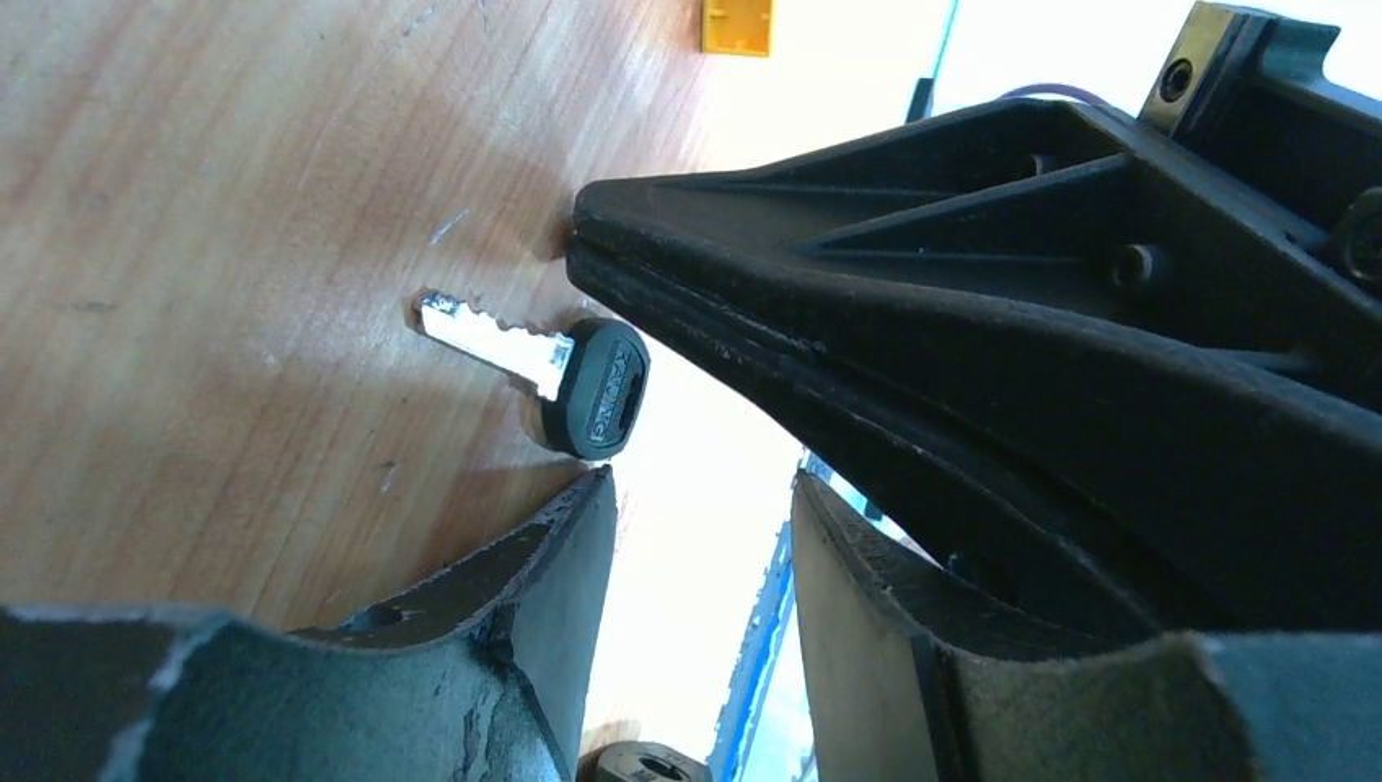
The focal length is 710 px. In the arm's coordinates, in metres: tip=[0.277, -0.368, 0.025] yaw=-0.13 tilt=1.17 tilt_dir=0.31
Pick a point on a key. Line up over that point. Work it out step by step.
Key: at (582, 367)
Going straight down, the gripper lands at: (615, 457)
Offset right in the image: about -0.021 m
Offset up in the image: about 0.033 m
Image right, in the arm's axes = (cos(yaw), sin(yaw)) = (cos(-0.13), sin(-0.13)) = (0.992, -0.130)
Image up, in the arm's axes = (-sin(yaw), cos(yaw)) = (0.130, 0.992)
Move = offset right * image right + offset up * image up = -0.021 * (0.992, -0.130) + 0.033 * (0.130, 0.992) = (-0.017, 0.035) m
Goal = tip + move = (0.277, -0.368) + (-0.017, 0.035) = (0.260, -0.333) m
Distance to move = sqrt((-0.017)^2 + 0.035^2) = 0.039 m
Lined up to begin with (within 0.02 m)? 0.039 >= 0.02, so no
